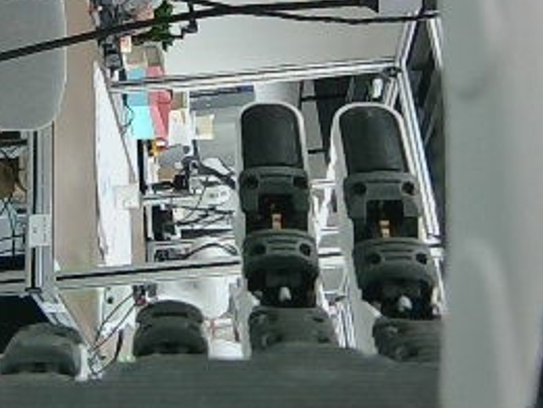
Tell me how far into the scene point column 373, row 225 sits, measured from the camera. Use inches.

8.7 inches

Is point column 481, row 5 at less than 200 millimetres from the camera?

yes

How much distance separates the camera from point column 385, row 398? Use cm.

9.6 centimetres

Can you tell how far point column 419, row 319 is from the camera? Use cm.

20.3 centimetres

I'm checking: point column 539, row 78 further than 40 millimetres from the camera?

yes

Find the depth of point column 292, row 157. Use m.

0.232 metres

